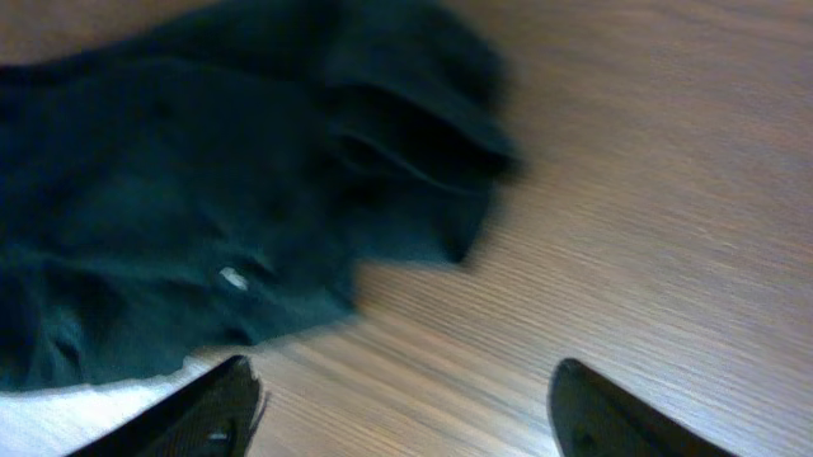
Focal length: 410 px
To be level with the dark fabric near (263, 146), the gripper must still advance 4 in.
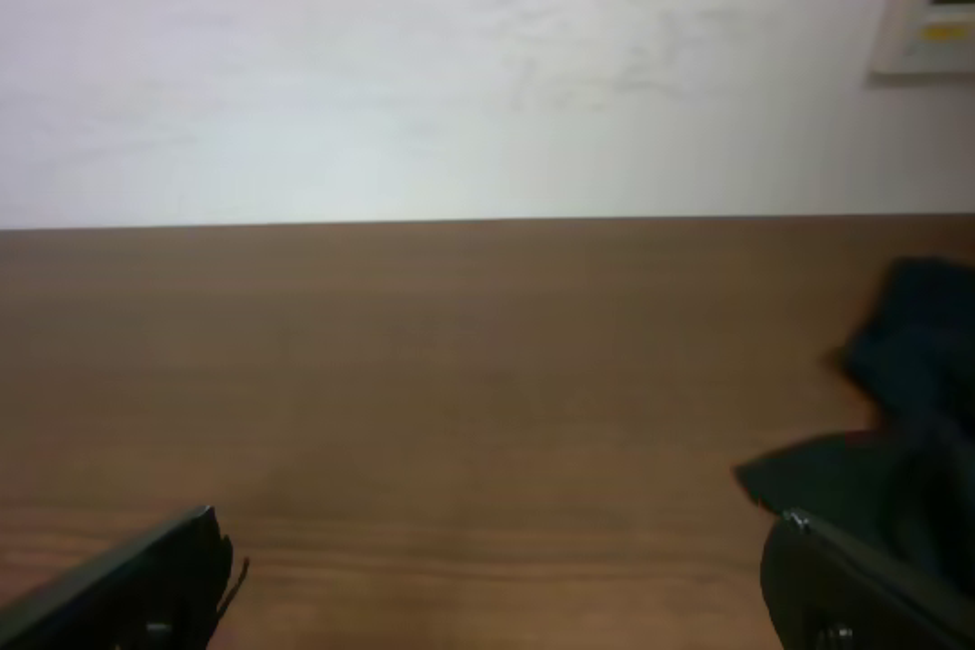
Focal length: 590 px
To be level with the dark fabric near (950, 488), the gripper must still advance 7 in.
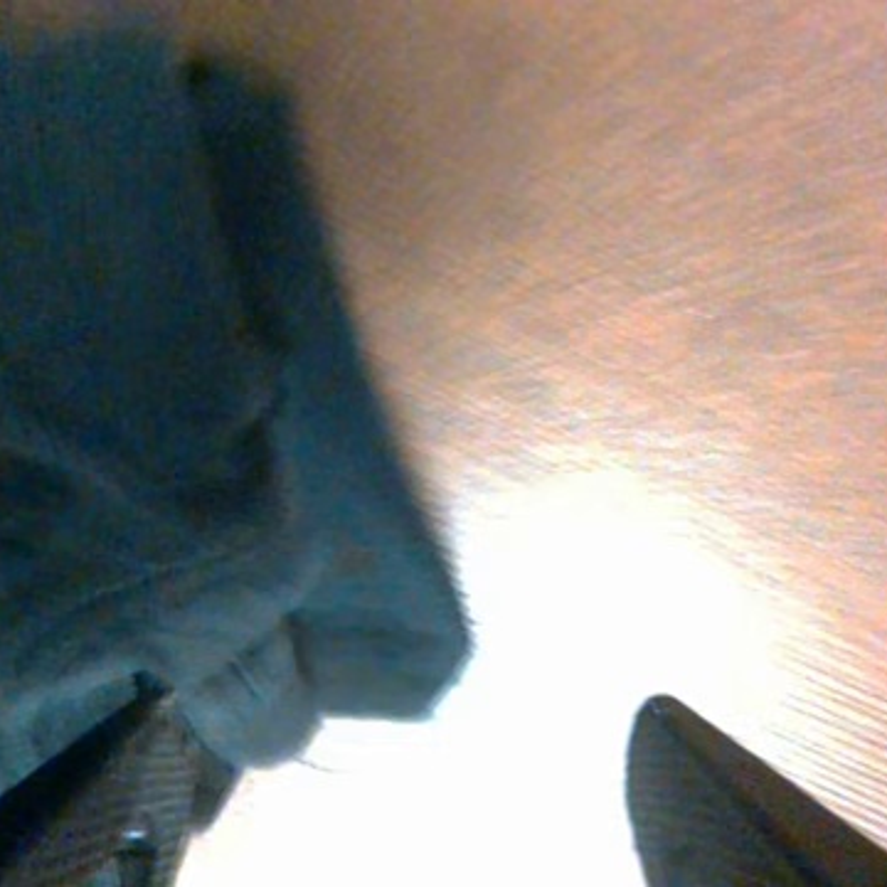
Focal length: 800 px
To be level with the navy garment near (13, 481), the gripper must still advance 2 in.
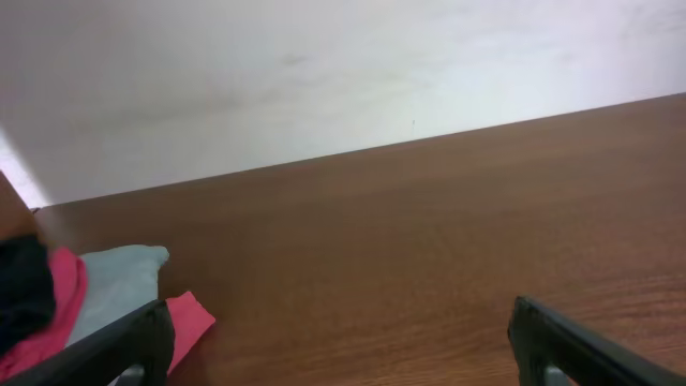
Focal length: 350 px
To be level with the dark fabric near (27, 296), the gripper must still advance 5 in.
